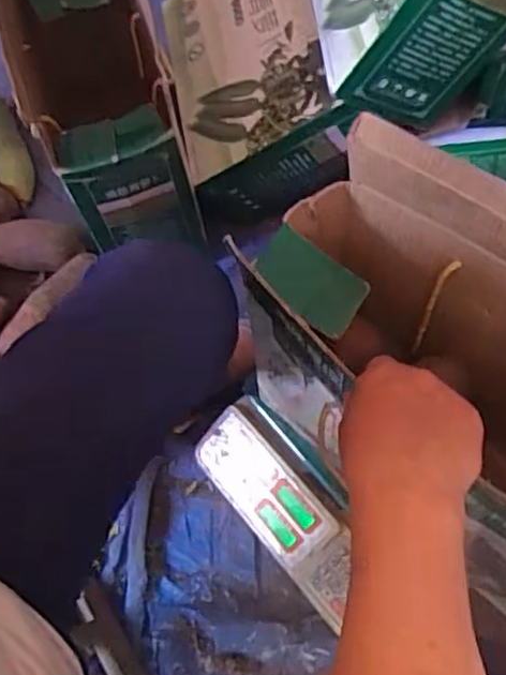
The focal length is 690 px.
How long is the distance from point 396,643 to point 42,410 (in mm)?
290

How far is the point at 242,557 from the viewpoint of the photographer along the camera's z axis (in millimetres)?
798

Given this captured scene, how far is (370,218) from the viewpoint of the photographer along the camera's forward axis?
2.016 ft

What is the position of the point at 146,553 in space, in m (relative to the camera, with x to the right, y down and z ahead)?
(-0.123, 0.249, 0.790)

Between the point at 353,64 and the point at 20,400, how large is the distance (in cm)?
45.9

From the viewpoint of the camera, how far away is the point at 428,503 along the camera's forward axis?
33.7 centimetres

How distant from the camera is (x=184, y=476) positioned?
0.832 m

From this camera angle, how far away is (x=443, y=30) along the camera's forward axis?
66.1 centimetres

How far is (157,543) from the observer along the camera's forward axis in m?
0.798

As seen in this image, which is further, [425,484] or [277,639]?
[277,639]

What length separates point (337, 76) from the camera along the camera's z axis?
2.285ft

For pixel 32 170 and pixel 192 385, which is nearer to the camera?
pixel 192 385

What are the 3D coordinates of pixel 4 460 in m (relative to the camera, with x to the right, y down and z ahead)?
(-0.177, 0.088, 0.491)

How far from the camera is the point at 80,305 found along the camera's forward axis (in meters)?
0.448

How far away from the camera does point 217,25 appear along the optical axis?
910mm

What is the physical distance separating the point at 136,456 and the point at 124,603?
1.125 ft

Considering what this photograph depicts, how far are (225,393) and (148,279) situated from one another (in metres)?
0.379

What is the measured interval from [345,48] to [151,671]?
684mm

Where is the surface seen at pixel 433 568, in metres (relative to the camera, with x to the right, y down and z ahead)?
(0.083, 0.107, 0.314)

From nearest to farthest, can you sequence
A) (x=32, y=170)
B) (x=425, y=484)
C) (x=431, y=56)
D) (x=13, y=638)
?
(x=425, y=484)
(x=13, y=638)
(x=431, y=56)
(x=32, y=170)

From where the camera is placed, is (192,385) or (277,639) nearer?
(192,385)

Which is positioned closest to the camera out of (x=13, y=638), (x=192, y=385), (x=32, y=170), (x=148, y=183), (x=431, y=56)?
(x=13, y=638)

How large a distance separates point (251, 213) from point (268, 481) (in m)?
0.369
